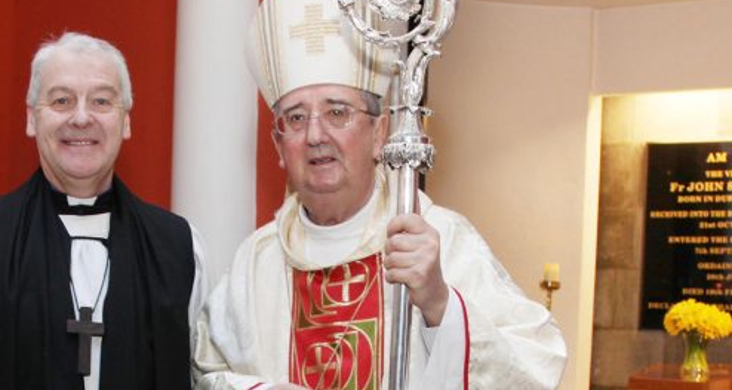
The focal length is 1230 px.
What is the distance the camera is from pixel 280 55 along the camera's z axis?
297 centimetres

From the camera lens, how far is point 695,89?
27.5ft

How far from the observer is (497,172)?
8.71m

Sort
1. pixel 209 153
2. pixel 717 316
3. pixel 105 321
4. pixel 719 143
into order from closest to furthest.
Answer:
pixel 105 321, pixel 209 153, pixel 717 316, pixel 719 143

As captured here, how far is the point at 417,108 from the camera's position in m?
2.16

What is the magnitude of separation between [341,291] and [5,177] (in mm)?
1629

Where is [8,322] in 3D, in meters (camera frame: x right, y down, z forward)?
(-0.76, 0.27, 2.63)

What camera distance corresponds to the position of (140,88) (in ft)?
14.1

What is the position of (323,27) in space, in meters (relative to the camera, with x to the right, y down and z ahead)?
(-0.10, -0.41, 3.01)

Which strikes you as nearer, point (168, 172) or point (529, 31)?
point (168, 172)

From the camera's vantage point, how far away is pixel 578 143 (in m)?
8.56

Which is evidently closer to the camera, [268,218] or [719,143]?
[268,218]

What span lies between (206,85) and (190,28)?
8.0 inches

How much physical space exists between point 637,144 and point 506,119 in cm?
100

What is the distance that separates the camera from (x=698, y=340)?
6.92 m

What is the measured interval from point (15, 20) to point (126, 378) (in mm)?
1865

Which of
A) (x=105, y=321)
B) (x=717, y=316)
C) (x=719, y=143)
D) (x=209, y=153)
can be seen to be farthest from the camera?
(x=719, y=143)

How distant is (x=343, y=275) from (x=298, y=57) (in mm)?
533

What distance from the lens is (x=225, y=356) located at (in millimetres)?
2933

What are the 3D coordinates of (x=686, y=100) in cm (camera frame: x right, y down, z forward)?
(230, -68, 879)

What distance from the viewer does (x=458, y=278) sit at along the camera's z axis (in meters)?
2.81

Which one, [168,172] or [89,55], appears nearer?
[89,55]

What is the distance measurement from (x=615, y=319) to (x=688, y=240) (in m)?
0.76
